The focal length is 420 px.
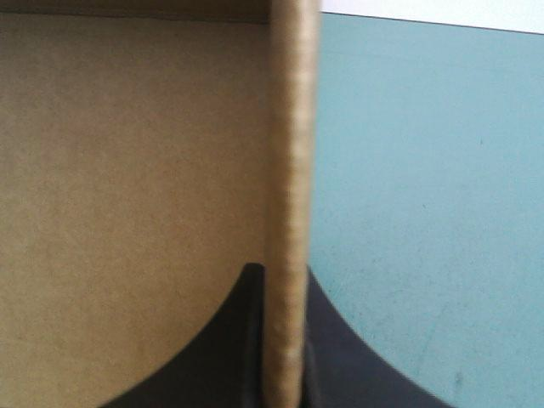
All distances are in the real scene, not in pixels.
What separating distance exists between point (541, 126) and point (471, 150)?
71mm

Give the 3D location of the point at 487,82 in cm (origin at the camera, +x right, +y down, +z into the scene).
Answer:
(21.9, -10.3, 42.8)

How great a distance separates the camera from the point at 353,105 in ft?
1.429

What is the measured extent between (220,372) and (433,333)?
328 mm

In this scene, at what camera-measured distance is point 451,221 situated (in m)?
0.381

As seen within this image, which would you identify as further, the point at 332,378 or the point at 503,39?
the point at 503,39

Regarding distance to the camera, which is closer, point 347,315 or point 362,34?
point 347,315

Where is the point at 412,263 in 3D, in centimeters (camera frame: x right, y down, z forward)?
(12.5, 6.9, 37.1)

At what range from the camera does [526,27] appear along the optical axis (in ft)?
1.461

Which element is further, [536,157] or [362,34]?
[362,34]

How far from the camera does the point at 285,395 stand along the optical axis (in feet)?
0.255

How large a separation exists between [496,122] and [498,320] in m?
0.186

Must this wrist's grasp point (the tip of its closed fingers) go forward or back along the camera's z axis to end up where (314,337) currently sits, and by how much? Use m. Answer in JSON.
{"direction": "back", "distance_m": 0.040}

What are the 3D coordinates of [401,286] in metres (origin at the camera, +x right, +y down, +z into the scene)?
(0.113, 0.088, 0.365)

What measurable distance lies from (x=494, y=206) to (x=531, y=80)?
144mm

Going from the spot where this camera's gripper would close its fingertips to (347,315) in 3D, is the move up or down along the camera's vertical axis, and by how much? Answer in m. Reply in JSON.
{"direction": "down", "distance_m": 0.081}

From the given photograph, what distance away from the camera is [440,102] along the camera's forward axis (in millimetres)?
425

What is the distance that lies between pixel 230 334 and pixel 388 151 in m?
0.358

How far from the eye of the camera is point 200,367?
0.229 ft

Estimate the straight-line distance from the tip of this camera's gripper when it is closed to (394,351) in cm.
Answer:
26.7

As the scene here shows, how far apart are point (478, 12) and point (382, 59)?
4.61 inches

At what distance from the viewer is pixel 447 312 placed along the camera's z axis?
35.4cm

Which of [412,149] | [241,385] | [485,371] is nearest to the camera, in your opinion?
[241,385]

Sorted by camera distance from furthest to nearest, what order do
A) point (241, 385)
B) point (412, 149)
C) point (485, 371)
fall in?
point (412, 149) → point (485, 371) → point (241, 385)

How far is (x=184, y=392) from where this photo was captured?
0.062 meters

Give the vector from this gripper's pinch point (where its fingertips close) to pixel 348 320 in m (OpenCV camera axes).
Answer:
(0.065, 0.084, 0.237)

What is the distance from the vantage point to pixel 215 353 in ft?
0.245
